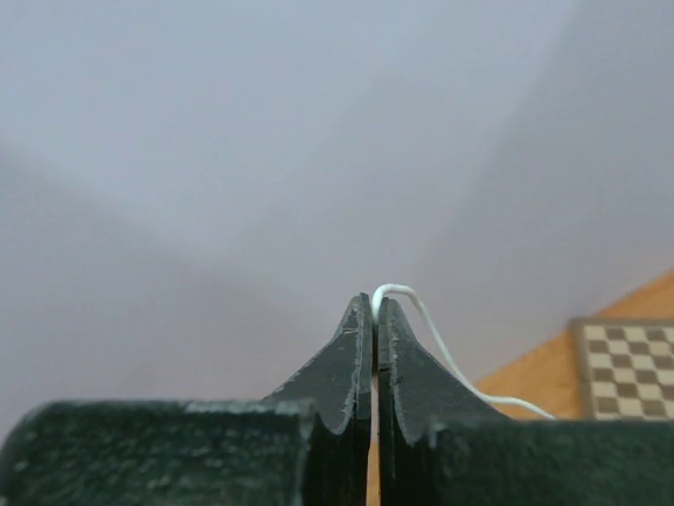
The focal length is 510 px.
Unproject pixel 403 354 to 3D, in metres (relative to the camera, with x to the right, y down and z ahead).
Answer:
(0.013, 0.020, 0.098)

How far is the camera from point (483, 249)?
695mm

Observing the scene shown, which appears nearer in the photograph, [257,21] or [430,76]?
[257,21]

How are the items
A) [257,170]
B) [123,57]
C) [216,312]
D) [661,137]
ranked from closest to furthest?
[123,57] → [257,170] → [216,312] → [661,137]

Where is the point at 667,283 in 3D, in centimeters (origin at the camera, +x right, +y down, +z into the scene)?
(62.3, 5.7, 89.7)

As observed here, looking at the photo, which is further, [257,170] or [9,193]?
[257,170]

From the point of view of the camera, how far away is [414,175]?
596 mm

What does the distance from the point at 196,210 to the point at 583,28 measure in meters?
0.509

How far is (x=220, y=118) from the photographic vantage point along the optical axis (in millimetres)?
482

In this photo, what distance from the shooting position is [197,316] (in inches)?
22.25

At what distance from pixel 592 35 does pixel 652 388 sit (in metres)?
0.509

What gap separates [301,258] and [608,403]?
504mm

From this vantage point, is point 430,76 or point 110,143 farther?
point 430,76

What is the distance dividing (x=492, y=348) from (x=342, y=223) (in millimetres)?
379

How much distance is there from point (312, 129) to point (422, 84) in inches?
5.28

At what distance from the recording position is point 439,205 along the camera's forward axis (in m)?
0.630

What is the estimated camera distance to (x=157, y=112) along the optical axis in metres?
0.459

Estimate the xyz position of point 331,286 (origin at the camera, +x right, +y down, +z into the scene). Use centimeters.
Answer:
(-0.6, 4.1, 61.9)

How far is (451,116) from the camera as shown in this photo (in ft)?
1.899

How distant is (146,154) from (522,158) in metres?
0.456

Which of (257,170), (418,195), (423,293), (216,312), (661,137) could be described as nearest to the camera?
(257,170)

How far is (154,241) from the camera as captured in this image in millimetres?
510

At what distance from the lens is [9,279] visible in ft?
1.552
